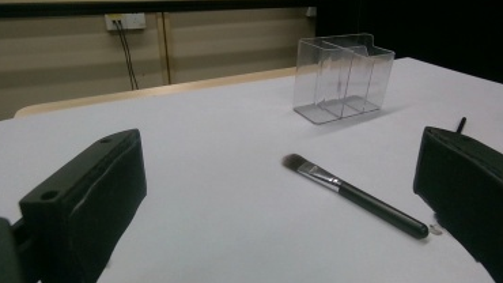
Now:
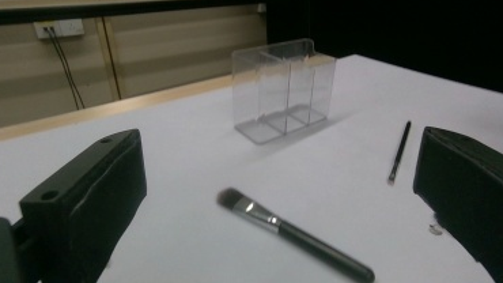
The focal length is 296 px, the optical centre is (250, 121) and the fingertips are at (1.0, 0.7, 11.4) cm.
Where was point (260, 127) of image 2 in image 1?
[318, 110]
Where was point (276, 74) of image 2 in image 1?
[338, 63]
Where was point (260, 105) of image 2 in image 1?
[319, 93]
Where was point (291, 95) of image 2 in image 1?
[349, 86]
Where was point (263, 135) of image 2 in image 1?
[321, 117]
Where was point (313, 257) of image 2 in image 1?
[371, 213]
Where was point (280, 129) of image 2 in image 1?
[337, 114]
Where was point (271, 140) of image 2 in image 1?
[328, 122]
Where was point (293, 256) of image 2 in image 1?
[352, 210]
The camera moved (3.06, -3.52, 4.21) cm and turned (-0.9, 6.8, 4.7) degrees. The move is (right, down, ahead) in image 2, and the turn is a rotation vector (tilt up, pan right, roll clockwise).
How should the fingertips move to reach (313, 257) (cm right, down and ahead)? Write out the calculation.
Match in image 1: (371, 213)
Lens distortion: small
Corrected for the turn = (371, 213) rotated by (0.9, -6.8, -4.7) degrees = (338, 196)
Shift in y = 196 - 257 = -61 px
Pixels from centre = 196 - 121 = 75 px
Depth = (focal length · move down - pixels from centre · move ahead) / shift = (296 · (-3.52) - 75 · 4.21) / (-61) = (-1041.92 - 315.75) / (-61) = -1357.67 / (-61) = 22.3 cm
Right of the camera = (x - centre x) · depth / focal length = (313 - 250) · 22.3 / 296 = 4.7 cm
Down from the camera = (y - centre y) · depth / focal length = (257 - 121) · 22.3 / 296 = 10.2 cm
Offset = (right, down, depth) - fingertips = (4.7, 10.2, 22.3) - (1.0, 0.7, 11.4) = (3.7, 9.5, 10.9) cm
Is that point where the fingertips would close? no
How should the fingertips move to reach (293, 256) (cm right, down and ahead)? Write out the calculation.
Match in image 1: (352, 210)
Lens distortion: small
Corrected for the turn = (352, 210) rotated by (0.9, -6.8, -4.7) degrees = (320, 195)
Shift in y = 195 - 256 = -61 px
Pixels from centre = 195 - 121 = 74 px
Depth = (focal length · move down - pixels from centre · move ahead) / shift = (296 · (-3.52) - 74 · 4.21) / (-61) = (-1041.92 - 311.54) / (-61) = -1353.46 / (-61) = 22.2 cm
Right of the camera = (x - centre x) · depth / focal length = (293 - 250) · 22.2 / 296 = 3.2 cm
Down from the camera = (y - centre y) · depth / focal length = (256 - 121) · 22.2 / 296 = 10.1 cm
Offset = (right, down, depth) - fingertips = (3.2, 10.1, 22.2) - (1.0, 0.7, 11.4) = (2.2, 9.4, 10.8) cm
Is that point where the fingertips would close? no
